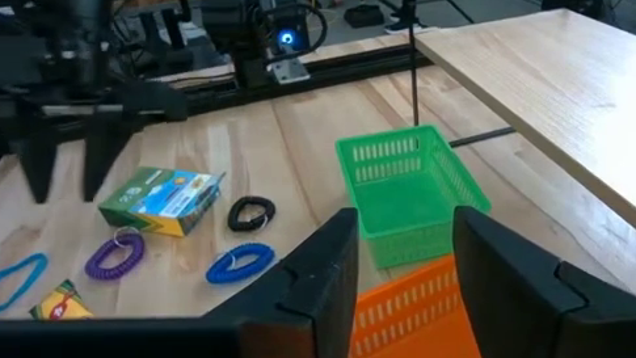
I'd like to know the width of the yellow Crayola pack seen at <159, 205>. Reply in plain English.

The estimated width of the yellow Crayola pack seen at <159, 205> is 4.2 in.

